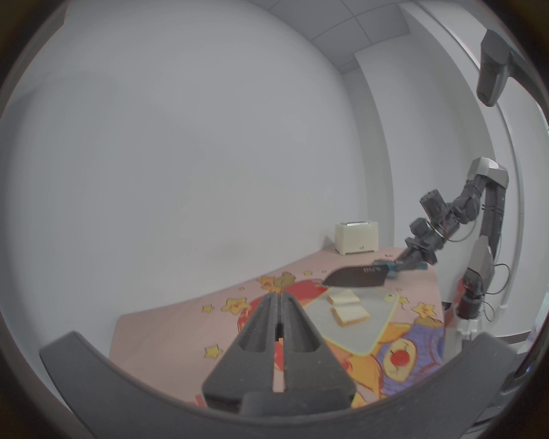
the spot at (x=382, y=103) camera range (cm) ... 110.5
real distance the spot at (x=364, y=182) to the spot at (x=279, y=249) (cm) ... 126.6
depth of the spot at (x=385, y=123) (cm) ... 113.0
the spot at (x=268, y=84) camera distance (cm) ... 61.8
depth order the spot at (x=279, y=249) vs the spot at (x=350, y=112) - farther ... spot at (x=350, y=112)
farther of the spot at (x=158, y=288) and the spot at (x=364, y=182) ... spot at (x=364, y=182)
